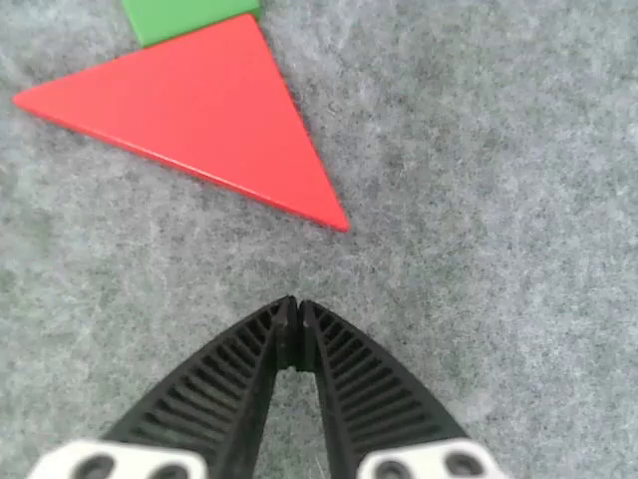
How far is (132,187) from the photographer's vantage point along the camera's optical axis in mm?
130

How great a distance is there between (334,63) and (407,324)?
8.5cm

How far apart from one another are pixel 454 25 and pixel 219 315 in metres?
0.12

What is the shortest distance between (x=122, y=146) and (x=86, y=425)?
0.254 ft

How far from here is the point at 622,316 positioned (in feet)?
0.51

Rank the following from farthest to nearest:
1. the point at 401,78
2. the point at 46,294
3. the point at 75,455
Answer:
the point at 401,78 → the point at 46,294 → the point at 75,455

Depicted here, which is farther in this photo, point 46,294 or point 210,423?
point 46,294

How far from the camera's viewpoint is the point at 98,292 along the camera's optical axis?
0.415 ft

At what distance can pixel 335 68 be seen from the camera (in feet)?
0.46

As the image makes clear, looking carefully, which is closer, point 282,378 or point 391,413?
point 391,413

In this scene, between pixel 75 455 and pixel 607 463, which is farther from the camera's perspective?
pixel 607 463

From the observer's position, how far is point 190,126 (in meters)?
0.13

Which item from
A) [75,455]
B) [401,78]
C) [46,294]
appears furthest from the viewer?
[401,78]

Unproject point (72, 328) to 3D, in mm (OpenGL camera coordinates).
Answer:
(-71, -25, -125)

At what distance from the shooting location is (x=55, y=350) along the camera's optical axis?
0.12 metres

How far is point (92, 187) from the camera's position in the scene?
0.13 m

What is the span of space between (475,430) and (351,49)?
0.13m

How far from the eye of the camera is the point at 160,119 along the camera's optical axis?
126mm

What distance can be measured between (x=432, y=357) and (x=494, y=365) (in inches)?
0.85

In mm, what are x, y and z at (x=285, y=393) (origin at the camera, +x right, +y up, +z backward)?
(-13, -45, -133)

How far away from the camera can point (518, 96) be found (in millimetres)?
152

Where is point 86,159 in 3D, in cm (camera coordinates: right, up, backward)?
(-6.9, 2.3, -12.8)
